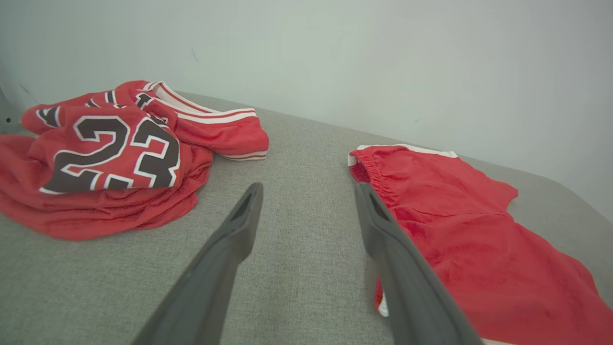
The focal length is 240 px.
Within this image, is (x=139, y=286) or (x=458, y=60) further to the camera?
(x=458, y=60)

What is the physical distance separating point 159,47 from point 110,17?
0.355ft

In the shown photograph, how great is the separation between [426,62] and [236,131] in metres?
0.50

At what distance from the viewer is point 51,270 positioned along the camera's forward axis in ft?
0.49

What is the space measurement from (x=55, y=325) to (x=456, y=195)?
408mm

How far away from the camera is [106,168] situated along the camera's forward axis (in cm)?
16.7

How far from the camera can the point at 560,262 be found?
25.8cm

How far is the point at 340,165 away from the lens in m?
0.32

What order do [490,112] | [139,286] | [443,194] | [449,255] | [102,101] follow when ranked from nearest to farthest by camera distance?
[139,286], [102,101], [449,255], [443,194], [490,112]

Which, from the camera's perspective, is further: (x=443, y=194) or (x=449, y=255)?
(x=443, y=194)

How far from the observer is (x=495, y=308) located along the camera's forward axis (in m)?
0.19

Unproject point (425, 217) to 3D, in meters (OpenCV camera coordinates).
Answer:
(0.131, 0.057, 0.250)

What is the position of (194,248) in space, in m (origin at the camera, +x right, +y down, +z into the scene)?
(-0.089, 0.067, 0.185)

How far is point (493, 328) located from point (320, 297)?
5.76 inches

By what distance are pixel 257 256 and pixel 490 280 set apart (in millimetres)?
228

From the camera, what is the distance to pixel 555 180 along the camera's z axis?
29.15 inches

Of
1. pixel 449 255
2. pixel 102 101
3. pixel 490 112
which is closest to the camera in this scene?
pixel 102 101

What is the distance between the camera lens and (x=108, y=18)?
474 mm

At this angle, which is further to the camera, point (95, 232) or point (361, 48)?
point (361, 48)

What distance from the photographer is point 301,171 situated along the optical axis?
11.25 inches

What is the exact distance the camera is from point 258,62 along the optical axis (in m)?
0.54

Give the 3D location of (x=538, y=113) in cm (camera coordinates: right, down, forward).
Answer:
(64.2, -14.1, 60.7)

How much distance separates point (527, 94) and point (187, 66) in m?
0.85
